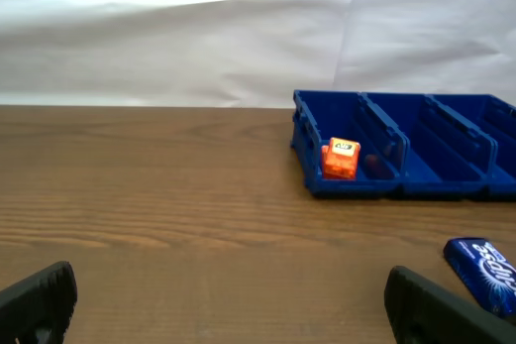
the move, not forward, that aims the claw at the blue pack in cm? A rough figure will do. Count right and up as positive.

[+22, -13]

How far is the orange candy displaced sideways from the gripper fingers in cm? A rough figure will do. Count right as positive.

+12

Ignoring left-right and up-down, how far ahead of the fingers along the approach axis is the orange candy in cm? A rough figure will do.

29

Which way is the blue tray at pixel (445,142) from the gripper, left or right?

right

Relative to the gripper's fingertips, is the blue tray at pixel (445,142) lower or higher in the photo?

higher

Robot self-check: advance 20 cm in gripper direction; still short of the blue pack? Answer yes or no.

no

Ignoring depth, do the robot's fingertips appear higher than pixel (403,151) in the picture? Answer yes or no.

no

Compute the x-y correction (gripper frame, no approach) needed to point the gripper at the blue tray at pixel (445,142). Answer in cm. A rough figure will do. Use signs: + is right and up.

[+27, -9]

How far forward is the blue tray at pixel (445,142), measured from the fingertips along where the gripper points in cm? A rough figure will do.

34

